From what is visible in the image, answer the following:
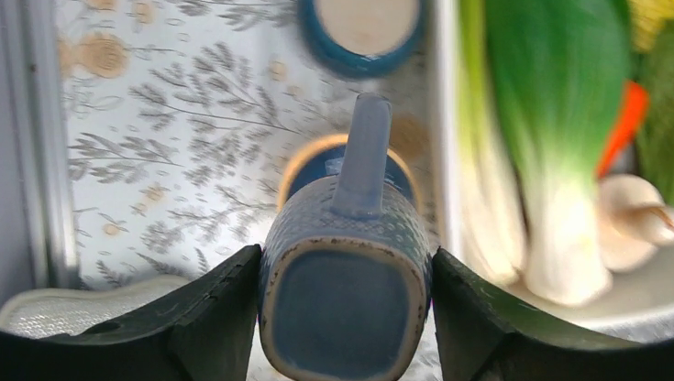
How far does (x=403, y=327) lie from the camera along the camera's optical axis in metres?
0.10

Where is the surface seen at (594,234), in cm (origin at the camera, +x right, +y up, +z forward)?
(18.2, -3.1, 26.9)

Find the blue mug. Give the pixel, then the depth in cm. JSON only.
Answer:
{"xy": [345, 320], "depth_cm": 10.3}

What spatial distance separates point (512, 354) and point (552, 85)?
0.729 ft

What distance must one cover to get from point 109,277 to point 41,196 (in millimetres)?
78

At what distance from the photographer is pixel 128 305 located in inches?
11.33

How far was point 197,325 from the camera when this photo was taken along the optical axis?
0.274ft

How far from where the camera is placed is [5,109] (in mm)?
292

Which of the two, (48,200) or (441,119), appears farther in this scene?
(48,200)

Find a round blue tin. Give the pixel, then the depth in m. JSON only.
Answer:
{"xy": [301, 168], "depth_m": 0.272}

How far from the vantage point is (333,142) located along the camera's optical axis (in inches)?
10.78

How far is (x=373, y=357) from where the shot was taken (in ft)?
0.34

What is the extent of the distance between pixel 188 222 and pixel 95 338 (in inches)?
9.94

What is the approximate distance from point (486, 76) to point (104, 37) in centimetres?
26.7

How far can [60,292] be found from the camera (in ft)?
0.94

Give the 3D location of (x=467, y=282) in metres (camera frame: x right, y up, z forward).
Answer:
(0.035, -0.025, 0.103)

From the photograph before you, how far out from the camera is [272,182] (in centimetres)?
30.8

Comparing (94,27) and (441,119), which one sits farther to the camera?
(94,27)

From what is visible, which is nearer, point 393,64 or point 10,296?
point 393,64
